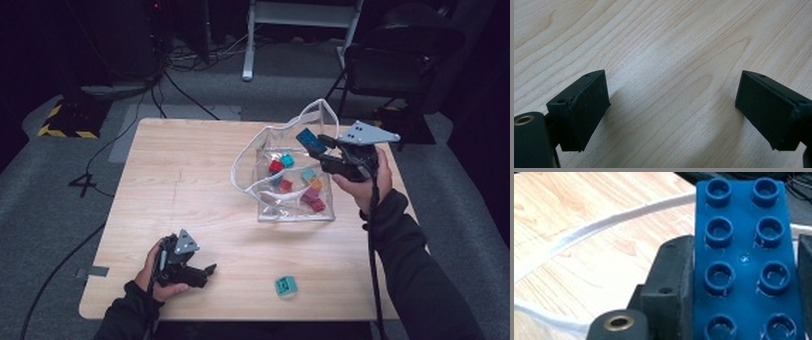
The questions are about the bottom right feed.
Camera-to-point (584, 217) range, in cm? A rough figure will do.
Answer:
50cm
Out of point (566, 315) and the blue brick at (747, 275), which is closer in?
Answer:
The blue brick at (747, 275)
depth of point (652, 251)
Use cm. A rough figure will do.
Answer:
45cm
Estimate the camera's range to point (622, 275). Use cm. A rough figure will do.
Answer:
42cm
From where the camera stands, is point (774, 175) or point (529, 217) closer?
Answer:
Point (529, 217)
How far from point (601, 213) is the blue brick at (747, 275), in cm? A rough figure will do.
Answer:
42cm
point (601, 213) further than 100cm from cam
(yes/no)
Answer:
No
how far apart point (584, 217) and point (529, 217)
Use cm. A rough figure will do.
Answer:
7cm
